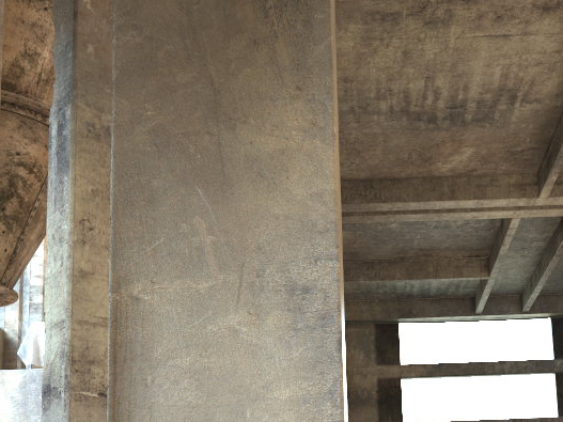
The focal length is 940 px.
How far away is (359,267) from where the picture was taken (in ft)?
81.9

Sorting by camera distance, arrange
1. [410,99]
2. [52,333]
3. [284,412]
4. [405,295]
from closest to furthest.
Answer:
1. [284,412]
2. [52,333]
3. [410,99]
4. [405,295]

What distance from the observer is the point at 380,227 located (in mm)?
22577

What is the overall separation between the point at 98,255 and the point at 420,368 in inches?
905

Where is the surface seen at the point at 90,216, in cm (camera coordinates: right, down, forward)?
(-116, 5, 599)

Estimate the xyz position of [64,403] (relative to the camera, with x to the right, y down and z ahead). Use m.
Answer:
(-1.26, 1.11, 5.50)

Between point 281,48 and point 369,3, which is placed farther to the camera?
point 369,3

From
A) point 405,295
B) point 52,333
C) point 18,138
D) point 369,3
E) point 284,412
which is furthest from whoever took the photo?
point 405,295

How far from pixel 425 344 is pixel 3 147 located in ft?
168

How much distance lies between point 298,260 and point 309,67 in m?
0.99

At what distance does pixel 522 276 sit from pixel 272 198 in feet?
74.6

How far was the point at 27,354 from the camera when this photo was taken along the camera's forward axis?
12.8 m

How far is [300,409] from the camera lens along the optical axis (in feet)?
14.0

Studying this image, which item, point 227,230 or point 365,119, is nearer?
point 227,230

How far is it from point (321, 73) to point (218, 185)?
77 centimetres

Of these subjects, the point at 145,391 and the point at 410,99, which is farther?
the point at 410,99

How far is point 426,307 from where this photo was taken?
2821 centimetres

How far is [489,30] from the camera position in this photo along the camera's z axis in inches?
581

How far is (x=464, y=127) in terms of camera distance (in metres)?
17.8

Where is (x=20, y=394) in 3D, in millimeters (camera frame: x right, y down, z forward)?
(-3250, 2290, 11884)

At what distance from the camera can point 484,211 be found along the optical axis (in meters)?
20.2

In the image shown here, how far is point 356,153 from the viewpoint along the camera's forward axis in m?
18.8

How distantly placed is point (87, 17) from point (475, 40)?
966 cm
